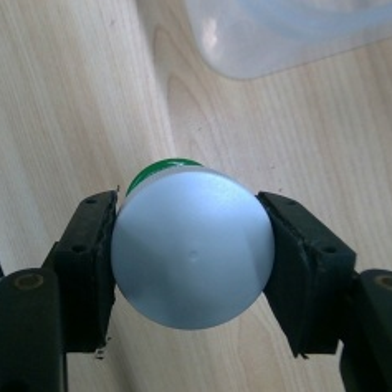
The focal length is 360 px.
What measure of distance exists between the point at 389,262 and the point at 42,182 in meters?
0.22

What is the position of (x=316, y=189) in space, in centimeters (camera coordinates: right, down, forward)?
(7.2, -0.4, 22.8)

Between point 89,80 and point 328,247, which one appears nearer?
point 328,247

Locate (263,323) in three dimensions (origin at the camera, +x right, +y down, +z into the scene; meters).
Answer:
(0.042, 0.081, 0.233)

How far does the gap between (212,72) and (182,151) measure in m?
0.05

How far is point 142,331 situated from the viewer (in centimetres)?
22.2

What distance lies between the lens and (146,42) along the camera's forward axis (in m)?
0.20

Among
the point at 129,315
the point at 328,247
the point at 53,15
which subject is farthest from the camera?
the point at 129,315

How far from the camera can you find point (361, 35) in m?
0.22

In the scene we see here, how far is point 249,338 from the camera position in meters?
0.23

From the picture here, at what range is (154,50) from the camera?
0.672ft

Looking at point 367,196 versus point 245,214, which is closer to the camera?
point 245,214

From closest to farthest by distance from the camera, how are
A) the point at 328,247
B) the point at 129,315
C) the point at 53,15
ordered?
1. the point at 328,247
2. the point at 53,15
3. the point at 129,315

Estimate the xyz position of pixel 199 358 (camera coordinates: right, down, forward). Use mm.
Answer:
(2, 103, 229)

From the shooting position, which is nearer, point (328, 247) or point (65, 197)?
point (328, 247)

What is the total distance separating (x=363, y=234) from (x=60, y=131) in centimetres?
19.5

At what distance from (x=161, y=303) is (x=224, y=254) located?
0.063 ft

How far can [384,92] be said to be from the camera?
0.23 meters

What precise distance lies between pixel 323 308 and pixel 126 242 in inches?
1.74

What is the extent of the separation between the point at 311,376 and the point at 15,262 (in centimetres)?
20.2

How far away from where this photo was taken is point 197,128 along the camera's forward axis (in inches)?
8.41

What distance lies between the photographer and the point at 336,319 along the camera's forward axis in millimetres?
77

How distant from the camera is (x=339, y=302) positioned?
75 mm
